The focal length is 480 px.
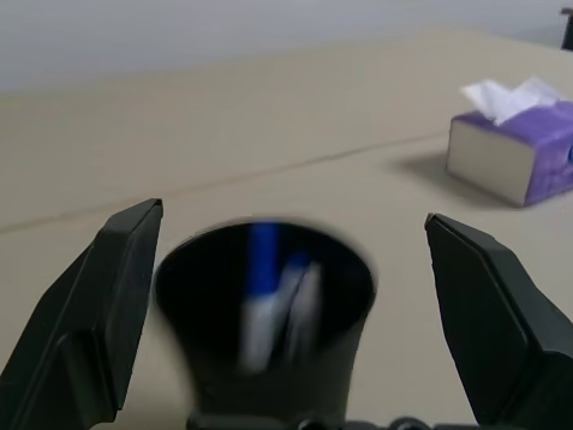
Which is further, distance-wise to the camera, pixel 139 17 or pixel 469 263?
pixel 139 17

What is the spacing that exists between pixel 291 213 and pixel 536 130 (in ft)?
0.73

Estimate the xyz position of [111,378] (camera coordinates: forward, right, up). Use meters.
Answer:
(0.082, -0.031, -0.029)

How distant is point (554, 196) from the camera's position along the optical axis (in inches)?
17.90

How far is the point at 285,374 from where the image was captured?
14.0 cm

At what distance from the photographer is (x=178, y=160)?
1.795 ft

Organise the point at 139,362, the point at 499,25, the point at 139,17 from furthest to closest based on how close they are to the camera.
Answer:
the point at 499,25
the point at 139,17
the point at 139,362

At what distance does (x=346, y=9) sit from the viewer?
116.3 centimetres

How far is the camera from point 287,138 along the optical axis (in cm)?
59.1

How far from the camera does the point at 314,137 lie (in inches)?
23.29

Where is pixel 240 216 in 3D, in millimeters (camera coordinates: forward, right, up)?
(436, -43, -2)

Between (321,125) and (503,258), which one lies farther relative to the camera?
(321,125)

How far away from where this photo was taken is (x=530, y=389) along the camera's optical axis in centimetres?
8.6

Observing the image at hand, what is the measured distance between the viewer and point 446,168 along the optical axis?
0.51 meters

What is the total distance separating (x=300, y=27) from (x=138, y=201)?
818 millimetres

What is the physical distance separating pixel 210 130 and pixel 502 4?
114.9 centimetres

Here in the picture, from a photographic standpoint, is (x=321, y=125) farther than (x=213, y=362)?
Yes

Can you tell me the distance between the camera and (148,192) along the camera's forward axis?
1.573 ft

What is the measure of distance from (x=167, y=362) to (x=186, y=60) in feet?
2.90

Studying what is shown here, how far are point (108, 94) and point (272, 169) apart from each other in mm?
427

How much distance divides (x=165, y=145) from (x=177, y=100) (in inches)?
7.36

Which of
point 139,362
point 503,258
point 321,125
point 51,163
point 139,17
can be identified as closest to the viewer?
point 503,258

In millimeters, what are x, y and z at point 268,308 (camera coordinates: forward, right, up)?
(187, -7, -36)
